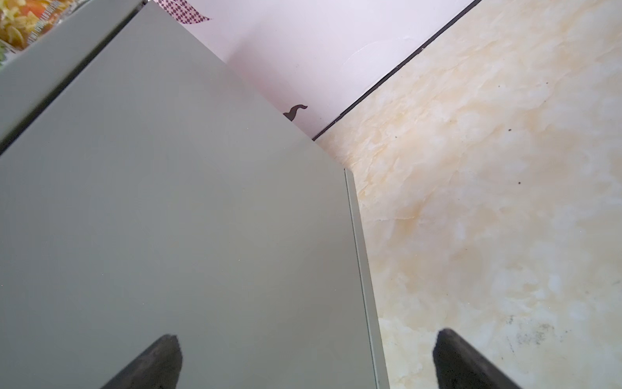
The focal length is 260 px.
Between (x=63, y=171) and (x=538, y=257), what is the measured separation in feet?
1.13

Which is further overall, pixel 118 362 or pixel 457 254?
pixel 457 254

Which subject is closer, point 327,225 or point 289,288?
point 289,288

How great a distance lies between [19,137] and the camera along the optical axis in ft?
0.42

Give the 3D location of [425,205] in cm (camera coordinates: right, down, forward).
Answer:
(13.8, 1.2, 32.5)

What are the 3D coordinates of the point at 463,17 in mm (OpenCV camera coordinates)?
(238, -258, 417)

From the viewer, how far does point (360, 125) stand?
1.585 ft

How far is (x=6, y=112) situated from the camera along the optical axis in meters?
0.13

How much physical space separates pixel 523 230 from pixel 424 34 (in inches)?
15.10

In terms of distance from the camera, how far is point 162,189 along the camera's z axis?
17.3 cm

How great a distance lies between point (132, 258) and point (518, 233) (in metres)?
0.31

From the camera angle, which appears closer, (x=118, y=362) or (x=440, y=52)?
(x=118, y=362)

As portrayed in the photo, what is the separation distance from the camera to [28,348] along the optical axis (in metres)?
0.10

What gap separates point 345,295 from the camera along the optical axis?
0.925 feet

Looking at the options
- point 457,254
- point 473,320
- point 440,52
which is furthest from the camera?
point 440,52

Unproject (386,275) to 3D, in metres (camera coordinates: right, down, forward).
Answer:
(0.090, 0.091, 0.321)

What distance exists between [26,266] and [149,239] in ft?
0.17

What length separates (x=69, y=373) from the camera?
0.11 meters

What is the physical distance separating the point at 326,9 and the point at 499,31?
264 mm

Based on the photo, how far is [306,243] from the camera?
10.62 inches

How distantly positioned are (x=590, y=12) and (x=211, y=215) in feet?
1.41

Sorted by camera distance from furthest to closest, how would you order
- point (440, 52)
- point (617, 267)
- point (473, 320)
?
1. point (440, 52)
2. point (473, 320)
3. point (617, 267)

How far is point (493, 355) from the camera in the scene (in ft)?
0.73
